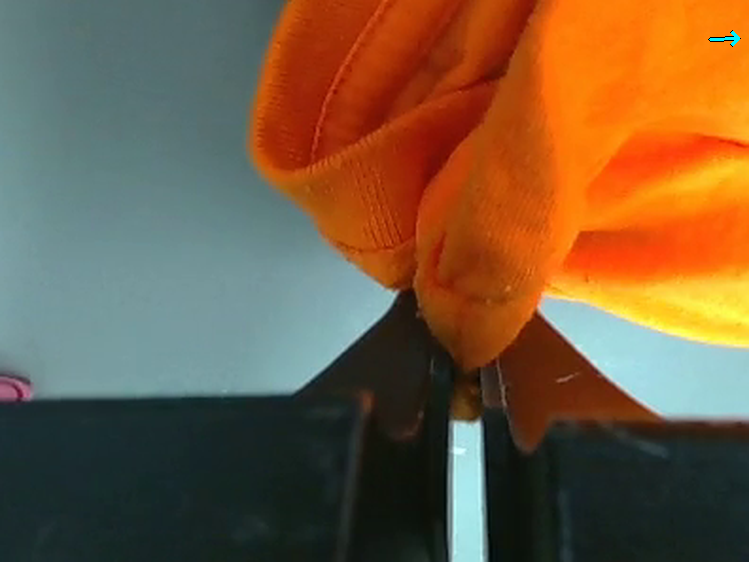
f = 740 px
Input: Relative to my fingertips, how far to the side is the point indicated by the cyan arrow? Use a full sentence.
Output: Lining my fingers up with the point indicated by the cyan arrow takes a sideways move of 3.9 centimetres right.
